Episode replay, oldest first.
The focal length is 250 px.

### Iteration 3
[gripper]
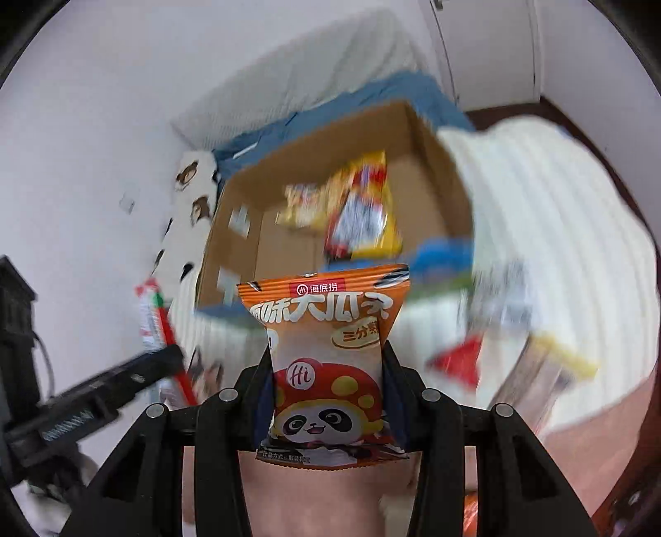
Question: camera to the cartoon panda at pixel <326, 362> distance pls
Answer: 9.7 cm.

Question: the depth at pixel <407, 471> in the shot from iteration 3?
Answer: 22.4 cm.


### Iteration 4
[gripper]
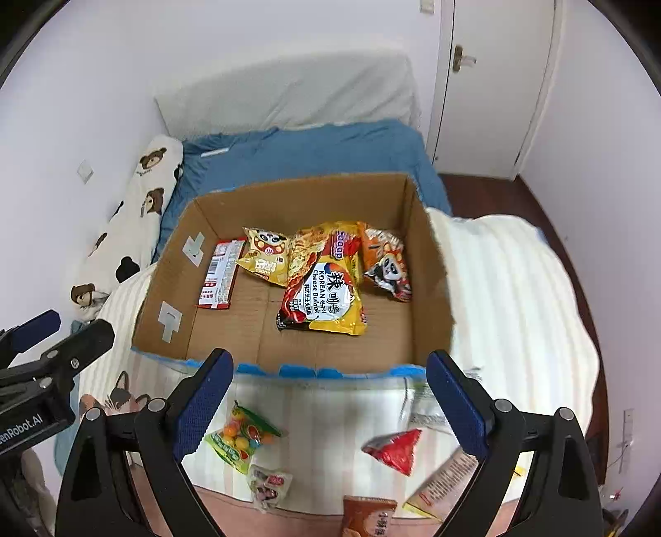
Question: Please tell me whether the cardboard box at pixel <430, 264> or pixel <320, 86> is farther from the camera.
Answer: Pixel <320, 86>.

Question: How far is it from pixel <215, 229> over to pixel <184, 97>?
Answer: 132.3 cm.

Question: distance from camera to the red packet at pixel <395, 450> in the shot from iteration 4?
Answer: 22.1 cm.


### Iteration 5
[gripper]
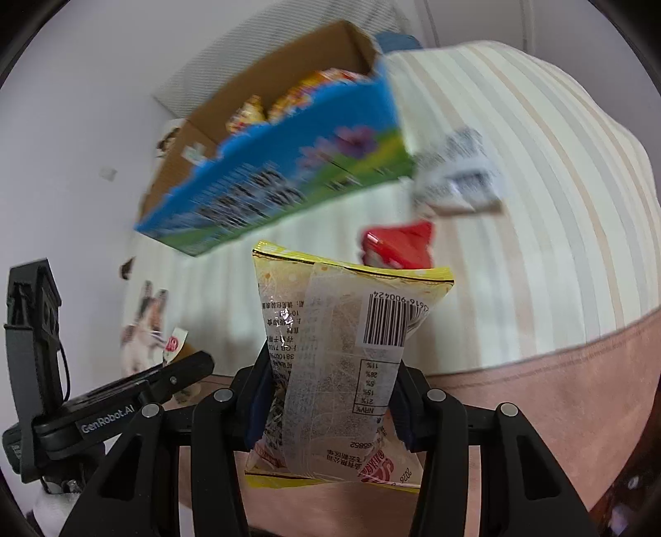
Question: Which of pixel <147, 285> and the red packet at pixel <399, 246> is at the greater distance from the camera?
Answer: Pixel <147, 285>.

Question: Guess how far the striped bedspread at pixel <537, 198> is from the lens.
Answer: 14.1 cm.

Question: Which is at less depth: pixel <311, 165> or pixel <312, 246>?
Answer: Pixel <311, 165>.

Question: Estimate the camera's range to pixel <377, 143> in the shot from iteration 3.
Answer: 34.9 cm.

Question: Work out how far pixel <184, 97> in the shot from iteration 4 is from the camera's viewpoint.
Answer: 101.6 cm.

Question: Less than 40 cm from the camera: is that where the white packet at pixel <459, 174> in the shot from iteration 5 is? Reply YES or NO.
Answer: YES.

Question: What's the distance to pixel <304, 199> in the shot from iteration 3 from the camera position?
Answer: 39.7 cm.

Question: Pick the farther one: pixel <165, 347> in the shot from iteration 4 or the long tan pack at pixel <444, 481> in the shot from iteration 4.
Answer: Pixel <165, 347> in the shot from iteration 4.

